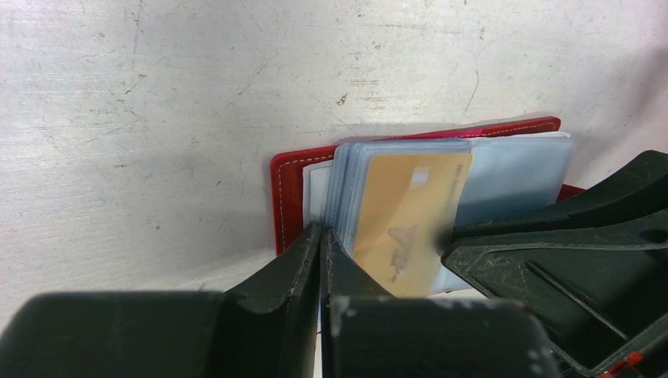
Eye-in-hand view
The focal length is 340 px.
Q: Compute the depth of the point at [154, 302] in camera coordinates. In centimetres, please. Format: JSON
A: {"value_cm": 3.2}
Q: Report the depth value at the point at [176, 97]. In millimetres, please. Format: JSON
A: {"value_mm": 107}
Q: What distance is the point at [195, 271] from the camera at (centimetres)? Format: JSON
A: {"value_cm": 14.1}
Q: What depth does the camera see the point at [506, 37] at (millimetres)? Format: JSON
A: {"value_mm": 146}
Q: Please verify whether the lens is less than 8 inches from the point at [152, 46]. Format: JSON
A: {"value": true}
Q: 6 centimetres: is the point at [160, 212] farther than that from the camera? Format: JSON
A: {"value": true}
